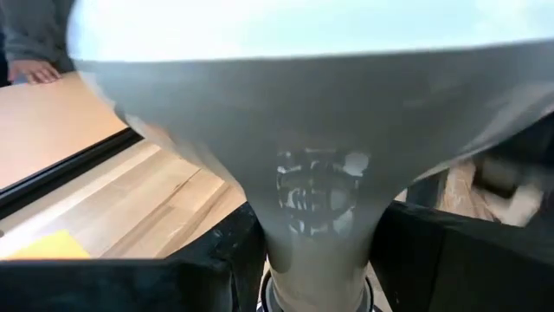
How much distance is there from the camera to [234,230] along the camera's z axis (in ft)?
0.238

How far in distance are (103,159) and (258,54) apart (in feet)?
1.316

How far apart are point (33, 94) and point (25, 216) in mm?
645

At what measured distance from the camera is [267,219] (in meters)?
0.072

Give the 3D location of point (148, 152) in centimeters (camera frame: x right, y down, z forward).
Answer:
(-18.1, -1.1, 38.6)

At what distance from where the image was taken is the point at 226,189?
29.7 cm

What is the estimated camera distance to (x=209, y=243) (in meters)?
0.066

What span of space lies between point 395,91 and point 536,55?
0.021 meters

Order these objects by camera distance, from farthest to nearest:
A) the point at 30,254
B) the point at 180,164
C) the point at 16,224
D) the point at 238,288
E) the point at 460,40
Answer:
the point at 180,164
the point at 16,224
the point at 30,254
the point at 238,288
the point at 460,40

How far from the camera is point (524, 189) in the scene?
0.149 m

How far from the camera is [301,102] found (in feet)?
0.146

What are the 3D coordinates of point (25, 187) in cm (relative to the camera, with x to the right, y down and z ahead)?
(-26.8, 2.9, 29.2)

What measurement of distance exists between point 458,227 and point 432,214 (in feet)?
0.041

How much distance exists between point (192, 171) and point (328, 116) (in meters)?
0.309

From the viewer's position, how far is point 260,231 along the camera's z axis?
8.5cm

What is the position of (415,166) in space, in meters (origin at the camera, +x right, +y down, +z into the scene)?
(0.027, 0.001, 0.055)

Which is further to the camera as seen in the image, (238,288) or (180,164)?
(180,164)

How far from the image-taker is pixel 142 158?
0.371m

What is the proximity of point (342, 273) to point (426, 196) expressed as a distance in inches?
3.60

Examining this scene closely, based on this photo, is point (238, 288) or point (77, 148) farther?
point (77, 148)

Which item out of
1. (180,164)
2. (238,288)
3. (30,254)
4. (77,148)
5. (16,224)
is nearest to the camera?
(238,288)

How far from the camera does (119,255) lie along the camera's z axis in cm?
22.3

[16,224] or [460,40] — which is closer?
[460,40]
